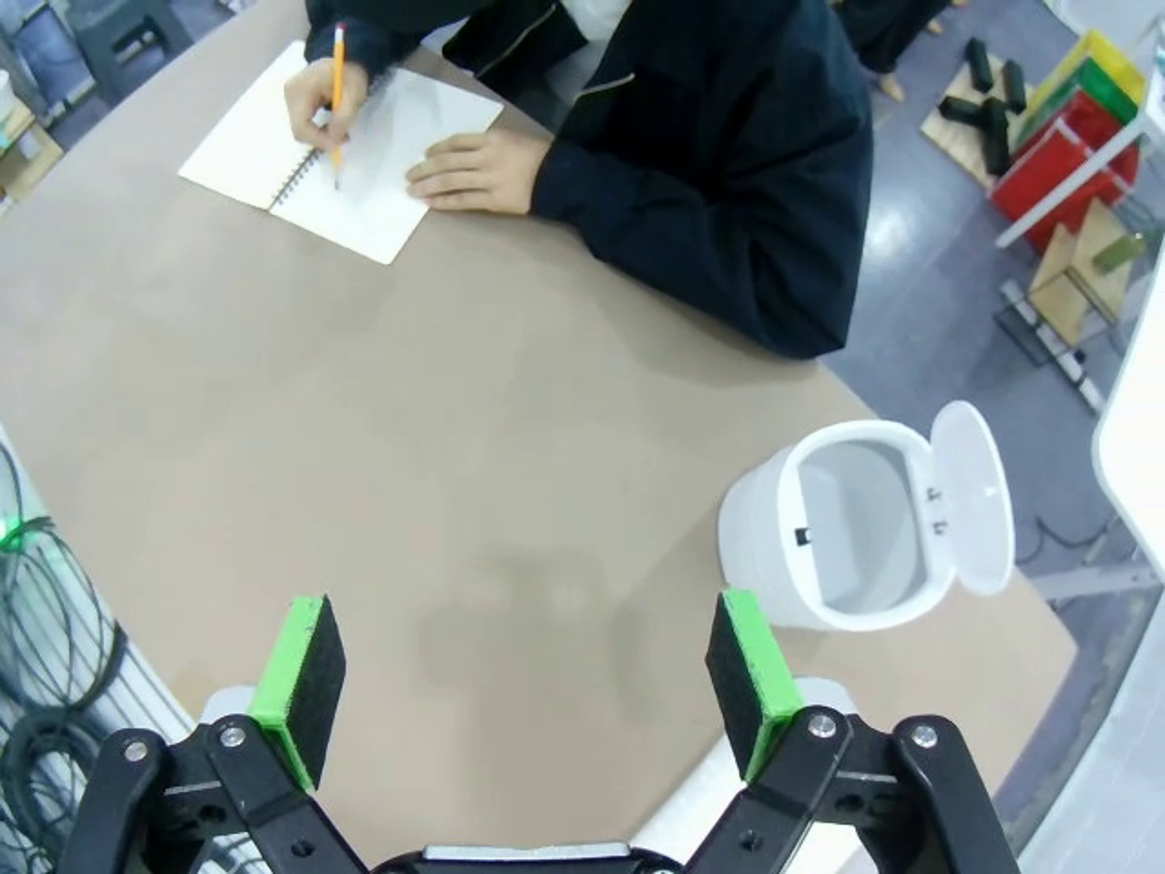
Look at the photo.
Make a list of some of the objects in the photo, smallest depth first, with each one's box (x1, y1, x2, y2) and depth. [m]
1. white trash bin: [719, 401, 1014, 632], 0.509 m
2. spiral notebook: [178, 42, 501, 264], 0.556 m
3. green bottle: [1092, 228, 1165, 275], 1.171 m
4. red plastic bin: [990, 91, 1140, 253], 1.387 m
5. wooden board: [1028, 200, 1130, 348], 1.417 m
6. wooden board: [921, 56, 1005, 189], 1.751 m

